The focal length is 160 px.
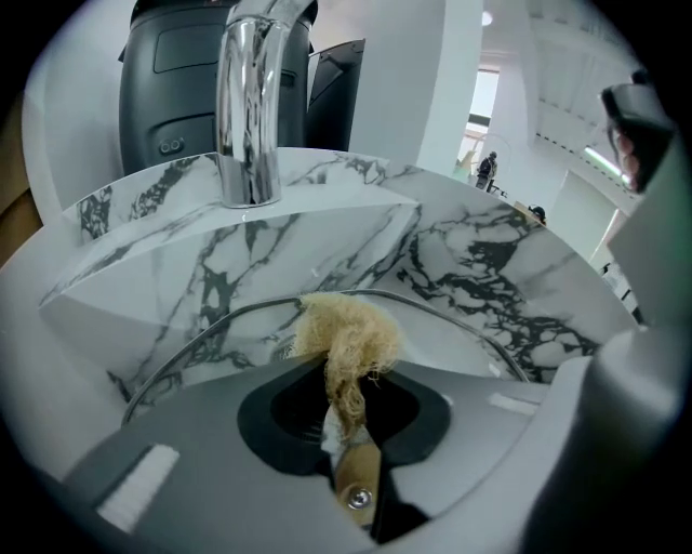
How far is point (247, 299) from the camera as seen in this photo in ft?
0.394

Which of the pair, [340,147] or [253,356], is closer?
[253,356]

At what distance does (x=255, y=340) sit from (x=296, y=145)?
21.09 inches

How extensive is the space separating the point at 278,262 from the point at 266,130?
0.095 meters

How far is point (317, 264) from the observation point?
0.145 metres

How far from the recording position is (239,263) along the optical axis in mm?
99

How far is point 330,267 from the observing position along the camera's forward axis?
15.9 cm

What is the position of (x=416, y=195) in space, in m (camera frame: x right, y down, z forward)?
(0.102, -0.107, 0.197)

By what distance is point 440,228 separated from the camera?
187 mm

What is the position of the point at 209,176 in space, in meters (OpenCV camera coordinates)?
(-0.116, -0.086, 0.107)

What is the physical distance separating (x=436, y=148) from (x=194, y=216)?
0.440 meters

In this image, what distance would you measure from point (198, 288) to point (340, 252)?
11.9 cm

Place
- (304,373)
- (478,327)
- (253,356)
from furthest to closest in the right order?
(478,327), (253,356), (304,373)

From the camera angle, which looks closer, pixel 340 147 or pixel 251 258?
pixel 251 258

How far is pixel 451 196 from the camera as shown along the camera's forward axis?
0.531ft

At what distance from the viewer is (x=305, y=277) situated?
0.146 meters

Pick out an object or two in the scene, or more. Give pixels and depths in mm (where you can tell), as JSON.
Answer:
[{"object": "lid", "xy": [438, 324], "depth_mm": 204}, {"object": "chrome tap", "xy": [249, 97]}, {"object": "wooden-handled scrub brush", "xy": [344, 346]}]

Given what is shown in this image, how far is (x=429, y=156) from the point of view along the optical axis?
287 mm
